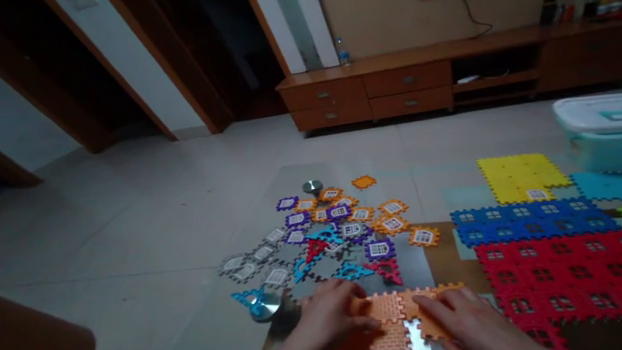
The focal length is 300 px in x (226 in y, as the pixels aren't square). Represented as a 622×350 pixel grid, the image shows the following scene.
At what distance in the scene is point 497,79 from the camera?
1.579 metres

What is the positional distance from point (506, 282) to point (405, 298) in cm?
14.7

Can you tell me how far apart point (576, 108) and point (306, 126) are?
61.79 inches

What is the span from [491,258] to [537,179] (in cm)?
26.9

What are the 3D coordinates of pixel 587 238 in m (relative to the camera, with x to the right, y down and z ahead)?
(0.431, 0.133, 0.407)

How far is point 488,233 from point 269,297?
15.49 inches

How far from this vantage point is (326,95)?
179.9 centimetres

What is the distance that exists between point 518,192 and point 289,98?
1527 mm

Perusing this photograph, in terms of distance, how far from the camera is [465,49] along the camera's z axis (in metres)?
1.840

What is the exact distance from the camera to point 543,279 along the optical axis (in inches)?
14.88

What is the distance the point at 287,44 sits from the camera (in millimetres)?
1903

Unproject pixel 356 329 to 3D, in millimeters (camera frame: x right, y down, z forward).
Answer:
(56, 242, 358)

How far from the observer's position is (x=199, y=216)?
1687 mm

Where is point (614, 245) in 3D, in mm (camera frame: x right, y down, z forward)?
(451, 142, 383)

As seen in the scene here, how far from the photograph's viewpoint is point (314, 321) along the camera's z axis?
0.342 m

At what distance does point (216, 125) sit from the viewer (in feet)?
9.150

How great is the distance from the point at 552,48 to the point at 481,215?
1.569 meters

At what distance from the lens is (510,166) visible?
606mm
